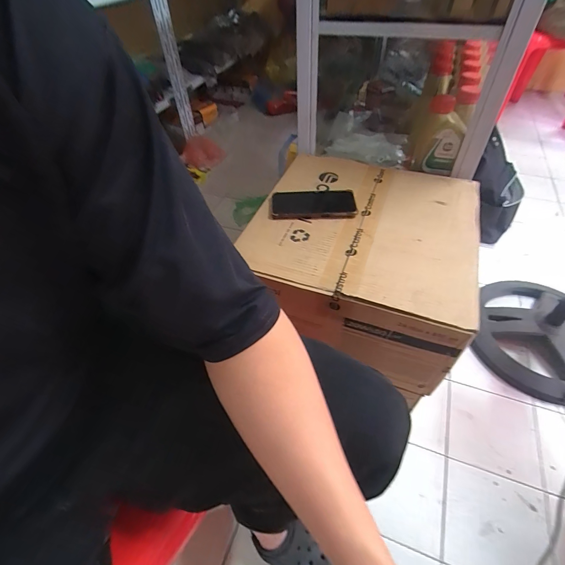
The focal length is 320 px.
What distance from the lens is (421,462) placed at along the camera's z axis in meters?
0.746

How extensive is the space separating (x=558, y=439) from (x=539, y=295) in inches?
18.23

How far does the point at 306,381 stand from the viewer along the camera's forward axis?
0.869 ft

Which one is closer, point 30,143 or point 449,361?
point 30,143

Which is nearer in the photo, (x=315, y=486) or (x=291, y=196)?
(x=315, y=486)

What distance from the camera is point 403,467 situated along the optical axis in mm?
723

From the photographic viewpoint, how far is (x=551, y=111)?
82.00 inches

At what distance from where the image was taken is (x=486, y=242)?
124.3 centimetres

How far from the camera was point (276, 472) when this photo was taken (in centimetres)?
26.7

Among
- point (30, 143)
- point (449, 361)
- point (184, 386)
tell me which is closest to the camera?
point (30, 143)

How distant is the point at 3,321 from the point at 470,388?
99.1 cm

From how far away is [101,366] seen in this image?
261 mm

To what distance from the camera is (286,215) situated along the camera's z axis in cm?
62.7

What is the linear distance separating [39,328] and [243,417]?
164mm

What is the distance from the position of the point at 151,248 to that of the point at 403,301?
1.274ft

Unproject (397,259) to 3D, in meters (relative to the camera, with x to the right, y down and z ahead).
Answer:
(0.195, -0.038, 0.548)

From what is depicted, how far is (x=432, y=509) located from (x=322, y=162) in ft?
2.645

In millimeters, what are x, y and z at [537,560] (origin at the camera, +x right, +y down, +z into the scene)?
(504, 549, 640)

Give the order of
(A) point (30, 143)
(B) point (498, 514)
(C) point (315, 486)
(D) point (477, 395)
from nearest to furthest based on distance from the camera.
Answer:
(A) point (30, 143) → (C) point (315, 486) → (B) point (498, 514) → (D) point (477, 395)

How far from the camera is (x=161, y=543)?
39.2 centimetres

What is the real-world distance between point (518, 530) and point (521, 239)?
103.5cm

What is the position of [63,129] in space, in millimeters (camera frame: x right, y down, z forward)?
(-99, -69, 147)

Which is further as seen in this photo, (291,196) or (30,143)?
(291,196)
